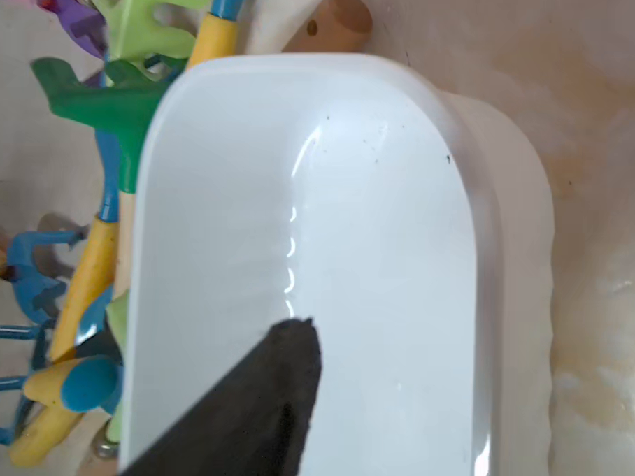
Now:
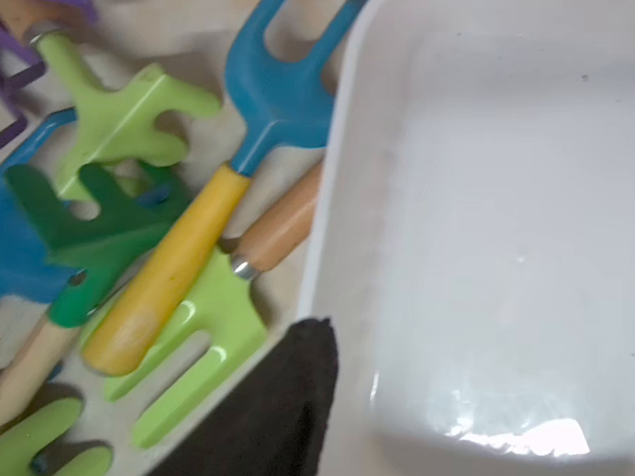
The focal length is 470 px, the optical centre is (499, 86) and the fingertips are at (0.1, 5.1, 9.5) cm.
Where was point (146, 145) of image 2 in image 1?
[156, 39]
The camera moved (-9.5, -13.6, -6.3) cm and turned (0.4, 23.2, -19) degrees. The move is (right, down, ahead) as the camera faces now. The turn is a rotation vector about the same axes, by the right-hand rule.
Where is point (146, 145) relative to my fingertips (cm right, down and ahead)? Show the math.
Same point in image 1: (156, 39)
Lens distortion: small
Corrected for the turn = (156, 39) rotated by (-0.4, -23.2, 19) degrees = (-220, -195)
Parallax in x = -220 - 146 = -366 px
Pixels from centre = -220 - 499 = -719 px
Depth = (focal length * move right - pixels from centre * move ahead) / parallax = (470 * (-9.5) - (-719) * (-6.3)) / (-366) = (-4465 - 4529.7) / (-366) = -8994.7 / (-366) = 24.6 cm
Right of the camera: about -18.6 cm
Down from the camera: about 2.9 cm
Offset = (right, down, depth) - fingertips = (-18.6, 2.9, 24.6) - (0.1, 5.1, 9.5) = (-18.7, -2.2, 15.1) cm
Would closing now pinch that exact spot? no
